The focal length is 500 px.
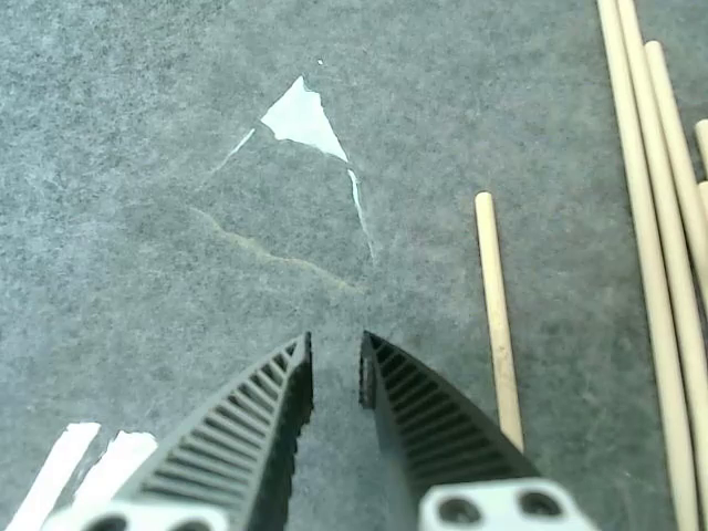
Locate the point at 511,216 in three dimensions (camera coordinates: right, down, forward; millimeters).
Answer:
(51, -16, 159)

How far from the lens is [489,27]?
17.9cm

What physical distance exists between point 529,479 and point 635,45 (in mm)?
159

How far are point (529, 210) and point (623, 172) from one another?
0.110 ft

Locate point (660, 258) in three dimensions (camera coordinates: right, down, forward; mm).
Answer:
(94, -3, 152)

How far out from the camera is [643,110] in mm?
165

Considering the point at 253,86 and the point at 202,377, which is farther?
the point at 253,86

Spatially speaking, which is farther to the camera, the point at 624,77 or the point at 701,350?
the point at 624,77

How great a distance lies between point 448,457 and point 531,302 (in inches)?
3.04

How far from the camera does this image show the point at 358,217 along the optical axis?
161 millimetres

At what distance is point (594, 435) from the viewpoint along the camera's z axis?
14.1cm

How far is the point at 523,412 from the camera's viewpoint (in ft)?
0.470

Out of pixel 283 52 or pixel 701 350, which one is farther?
pixel 283 52

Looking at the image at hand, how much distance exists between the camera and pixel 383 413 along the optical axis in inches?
4.16

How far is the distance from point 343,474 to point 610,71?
157mm

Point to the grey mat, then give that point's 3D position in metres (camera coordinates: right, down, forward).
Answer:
(134, 221), at (-0.071, -0.015, 0.164)

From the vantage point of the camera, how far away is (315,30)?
7.13 inches

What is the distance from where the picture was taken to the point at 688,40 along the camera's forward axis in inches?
6.86
